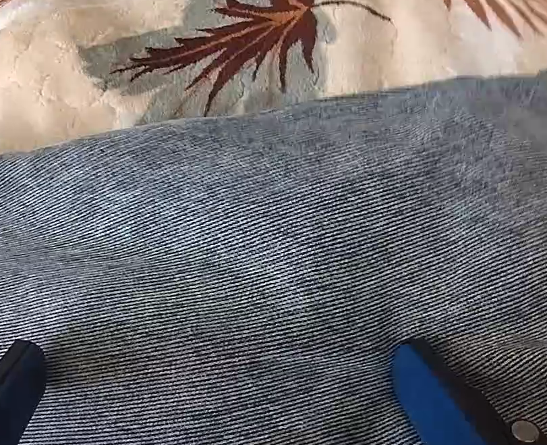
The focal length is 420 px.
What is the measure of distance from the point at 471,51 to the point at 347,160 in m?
0.103

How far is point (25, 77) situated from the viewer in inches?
6.57

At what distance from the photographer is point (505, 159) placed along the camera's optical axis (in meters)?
0.120

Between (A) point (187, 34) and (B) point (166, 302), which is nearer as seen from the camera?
(B) point (166, 302)

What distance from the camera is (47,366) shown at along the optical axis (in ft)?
0.317

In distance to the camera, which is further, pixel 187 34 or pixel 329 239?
pixel 187 34

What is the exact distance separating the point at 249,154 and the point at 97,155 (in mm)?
53

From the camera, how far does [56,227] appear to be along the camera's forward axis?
4.83 inches

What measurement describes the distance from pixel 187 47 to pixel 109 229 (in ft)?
0.349

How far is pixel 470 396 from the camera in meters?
0.076

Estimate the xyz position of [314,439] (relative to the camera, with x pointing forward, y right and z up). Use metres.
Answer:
(0.089, 0.011, -0.051)

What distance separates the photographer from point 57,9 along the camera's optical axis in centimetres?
18.4

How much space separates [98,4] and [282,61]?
0.407 ft

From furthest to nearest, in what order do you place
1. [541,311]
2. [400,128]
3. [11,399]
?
1. [400,128]
2. [541,311]
3. [11,399]

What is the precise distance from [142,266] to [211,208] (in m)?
0.026

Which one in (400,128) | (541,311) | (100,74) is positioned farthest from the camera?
(100,74)

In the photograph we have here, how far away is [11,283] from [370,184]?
4.57 inches

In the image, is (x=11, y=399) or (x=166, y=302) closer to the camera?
(x=11, y=399)

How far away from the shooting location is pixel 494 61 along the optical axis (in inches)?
6.45

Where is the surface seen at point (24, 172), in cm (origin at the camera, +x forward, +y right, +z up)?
(13.0, -9.0, 1.9)

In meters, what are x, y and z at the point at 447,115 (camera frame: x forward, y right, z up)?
(0.130, 0.061, 0.036)

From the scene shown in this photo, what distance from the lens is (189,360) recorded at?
9.9 centimetres

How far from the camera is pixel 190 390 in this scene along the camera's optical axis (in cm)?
9.5
